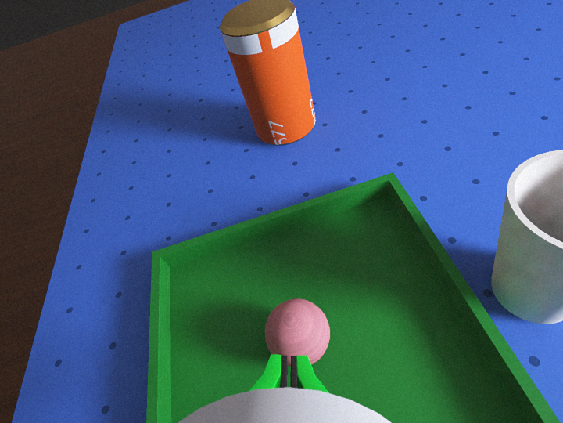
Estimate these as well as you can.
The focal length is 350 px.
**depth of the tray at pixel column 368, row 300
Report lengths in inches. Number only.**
9.4

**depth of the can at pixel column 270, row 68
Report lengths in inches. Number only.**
11.9

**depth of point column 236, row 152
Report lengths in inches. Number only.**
15.0

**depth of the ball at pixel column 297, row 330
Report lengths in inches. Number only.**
7.8

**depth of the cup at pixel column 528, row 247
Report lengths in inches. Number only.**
6.5

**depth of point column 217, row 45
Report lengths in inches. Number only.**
22.3

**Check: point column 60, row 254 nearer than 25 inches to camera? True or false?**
True

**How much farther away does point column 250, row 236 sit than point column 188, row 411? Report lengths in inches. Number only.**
2.8

